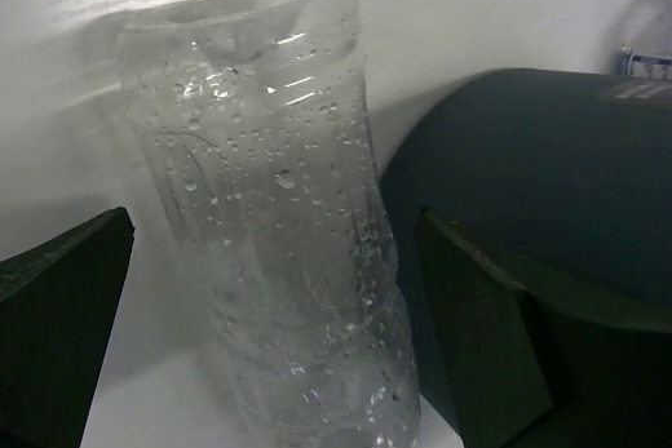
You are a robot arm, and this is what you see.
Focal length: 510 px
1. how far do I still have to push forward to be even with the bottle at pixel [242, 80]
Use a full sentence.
Looking down the gripper's axis, the fingertips are behind the bottle at pixel [242, 80] by 3 centimeters.
